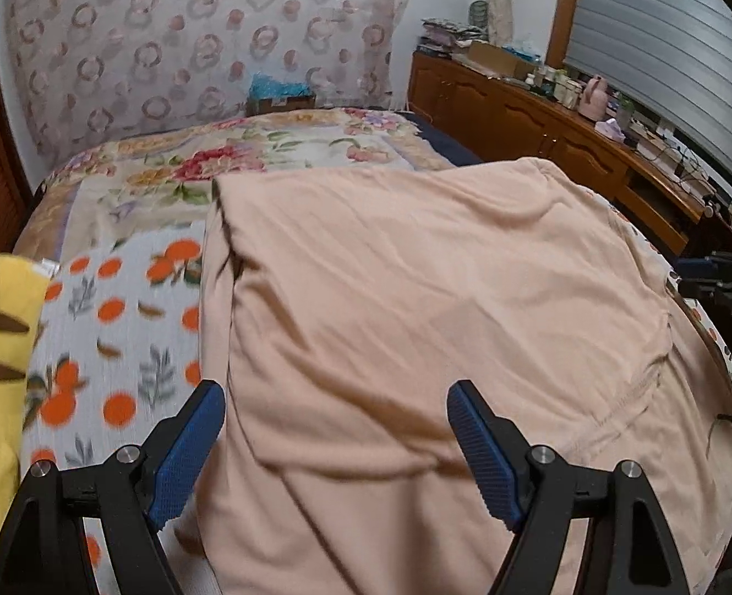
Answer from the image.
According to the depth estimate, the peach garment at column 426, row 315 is 0.198m from the camera.
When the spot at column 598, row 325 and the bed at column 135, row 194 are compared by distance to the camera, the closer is the spot at column 598, row 325.
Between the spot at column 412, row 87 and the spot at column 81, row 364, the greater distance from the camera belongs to the spot at column 412, row 87.
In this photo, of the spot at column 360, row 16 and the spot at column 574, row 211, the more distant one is the spot at column 360, row 16.
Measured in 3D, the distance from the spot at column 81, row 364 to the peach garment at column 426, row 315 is 0.207m.
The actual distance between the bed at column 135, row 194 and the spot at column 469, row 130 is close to 1.612m.
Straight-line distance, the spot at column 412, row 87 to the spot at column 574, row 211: 2.008m.
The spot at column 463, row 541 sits 0.115m from the camera.
